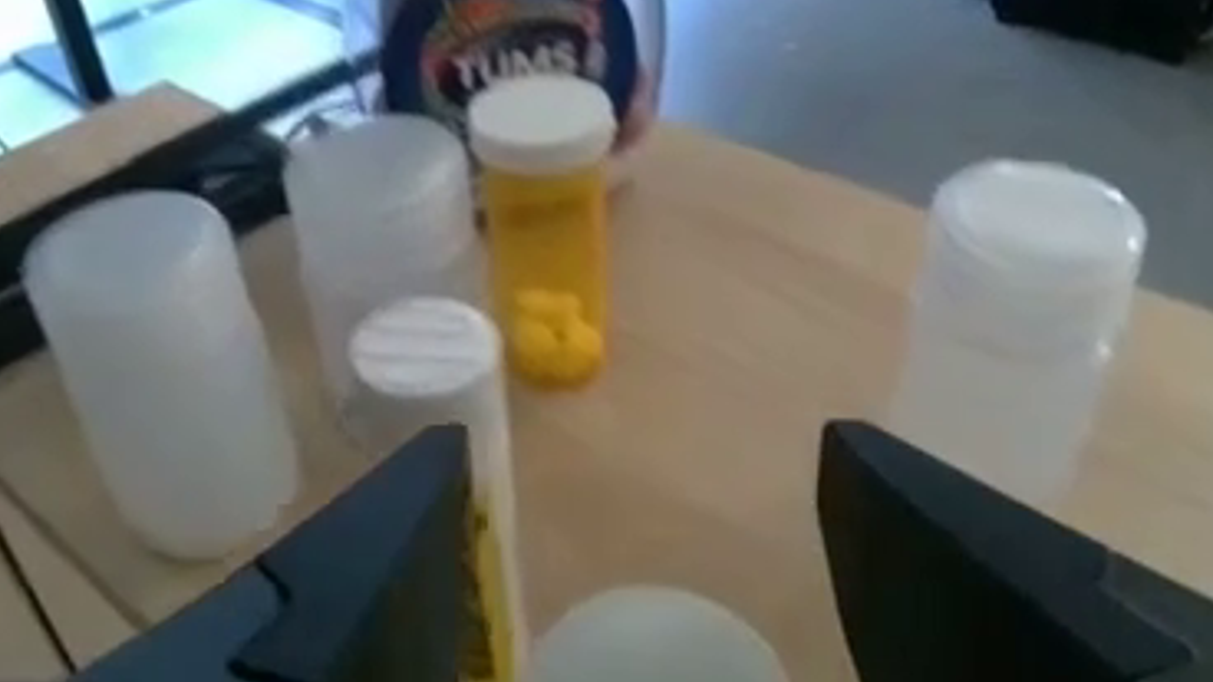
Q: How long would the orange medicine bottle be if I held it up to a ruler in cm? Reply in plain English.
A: About 6.4 cm.
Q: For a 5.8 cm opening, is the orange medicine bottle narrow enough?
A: Yes
